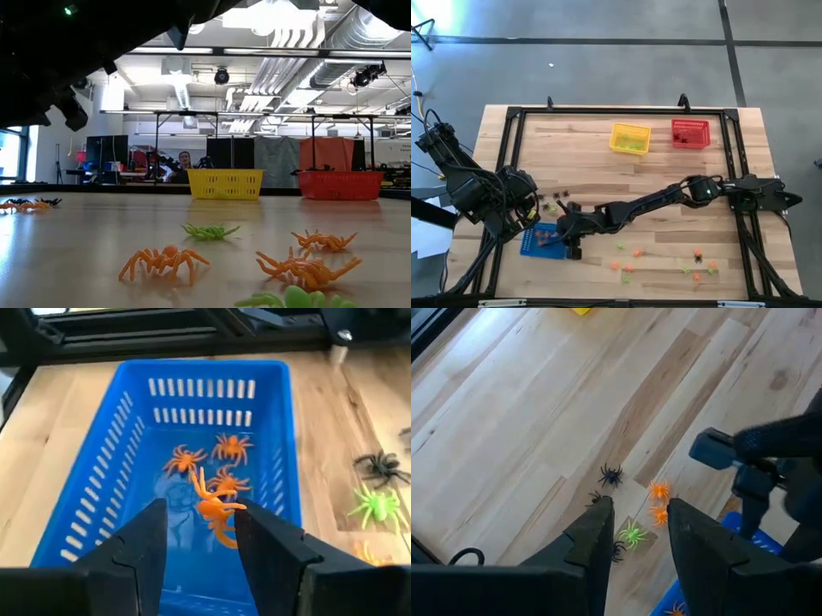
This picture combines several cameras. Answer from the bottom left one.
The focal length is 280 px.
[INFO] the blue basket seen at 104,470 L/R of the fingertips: left
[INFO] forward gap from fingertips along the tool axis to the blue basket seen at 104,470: 2.4 in
